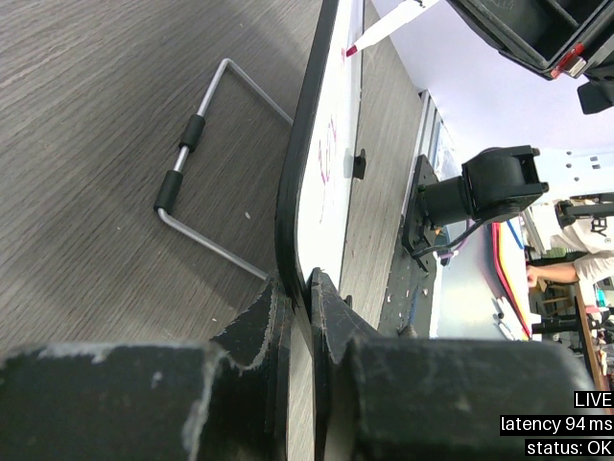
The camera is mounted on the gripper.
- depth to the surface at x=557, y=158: 17.6 inches
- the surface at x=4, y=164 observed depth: 6.4 inches
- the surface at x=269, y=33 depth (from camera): 13.7 inches
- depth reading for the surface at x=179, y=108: 9.7 inches
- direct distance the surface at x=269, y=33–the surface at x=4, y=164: 10.3 inches
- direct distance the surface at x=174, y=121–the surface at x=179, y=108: 0.5 inches
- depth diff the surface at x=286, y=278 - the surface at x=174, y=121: -5.0 inches
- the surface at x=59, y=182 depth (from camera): 7.1 inches
